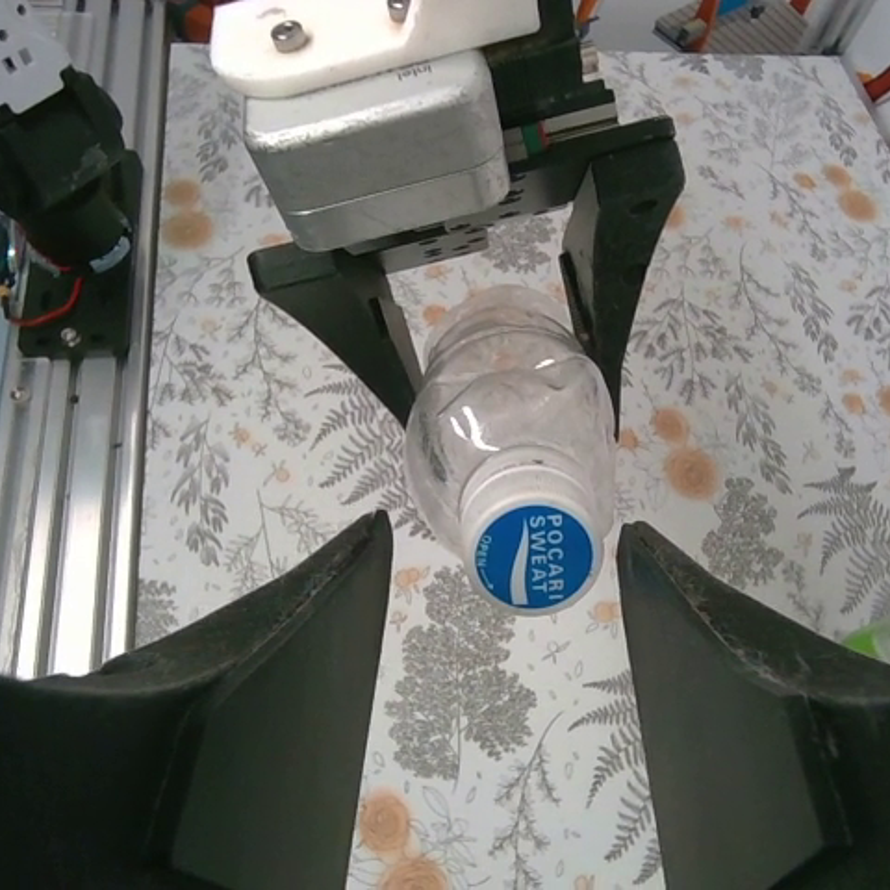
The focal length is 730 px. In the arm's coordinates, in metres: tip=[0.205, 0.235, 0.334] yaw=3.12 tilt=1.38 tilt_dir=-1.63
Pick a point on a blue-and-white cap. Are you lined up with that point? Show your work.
Blue-and-white cap: at (542, 555)
Going straight down, the gripper lands at: (503, 535)
Error right in the image ≈ 0.009 m
Error up in the image ≈ -0.004 m
Image right, in the arm's axes = (cos(yaw), sin(yaw)) = (cos(3.12), sin(3.12)) = (-1.000, 0.022)
Image up, in the arm's axes = (-sin(yaw), cos(yaw)) = (-0.022, -1.000)
Move = error right × image right + error up × image up = 0.009 × (-1.000, 0.022) + (-0.004) × (-0.022, -1.000) = (-0.009, 0.004) m
Goal = tip + move = (0.205, 0.235) + (-0.009, 0.004) = (0.196, 0.239) m
Distance to move = √((-0.009)² + 0.004²) = 0.010 m
Lined up (within 0.02 m)? 0.010 < 0.02, so yes
